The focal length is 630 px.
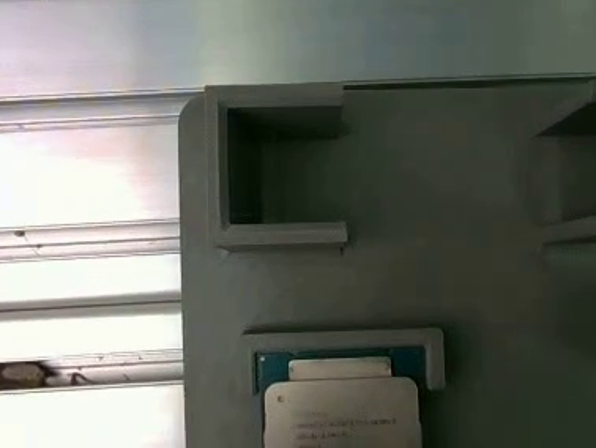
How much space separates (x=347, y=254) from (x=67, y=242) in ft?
0.284

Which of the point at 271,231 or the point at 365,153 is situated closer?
the point at 271,231

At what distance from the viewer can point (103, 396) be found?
192 millimetres

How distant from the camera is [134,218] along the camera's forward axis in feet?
0.637

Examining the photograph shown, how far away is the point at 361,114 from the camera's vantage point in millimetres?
190

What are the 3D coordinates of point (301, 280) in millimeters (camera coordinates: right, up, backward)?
(1, -17, -186)

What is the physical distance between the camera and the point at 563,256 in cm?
18.5

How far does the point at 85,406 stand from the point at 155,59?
0.108 meters

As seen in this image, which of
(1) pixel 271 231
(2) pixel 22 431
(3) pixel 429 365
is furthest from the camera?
(2) pixel 22 431

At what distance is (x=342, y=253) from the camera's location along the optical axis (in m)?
0.187

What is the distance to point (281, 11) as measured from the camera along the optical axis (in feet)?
0.648

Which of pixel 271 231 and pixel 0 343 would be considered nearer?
pixel 271 231

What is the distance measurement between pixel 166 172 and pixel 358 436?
96 millimetres

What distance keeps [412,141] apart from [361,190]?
0.070 feet

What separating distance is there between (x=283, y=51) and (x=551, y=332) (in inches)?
4.69

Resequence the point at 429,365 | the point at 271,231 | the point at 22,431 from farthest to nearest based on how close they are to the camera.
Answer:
the point at 22,431, the point at 429,365, the point at 271,231

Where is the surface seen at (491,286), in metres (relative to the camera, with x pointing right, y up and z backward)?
(0.058, -0.019, -0.185)

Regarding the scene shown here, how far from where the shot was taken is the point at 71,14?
0.653 ft

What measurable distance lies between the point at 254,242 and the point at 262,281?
40mm

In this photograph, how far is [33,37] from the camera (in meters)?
0.199

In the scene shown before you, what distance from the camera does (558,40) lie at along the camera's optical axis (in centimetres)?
19.5

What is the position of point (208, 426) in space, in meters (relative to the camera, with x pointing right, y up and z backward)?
(-0.026, -0.060, -0.184)
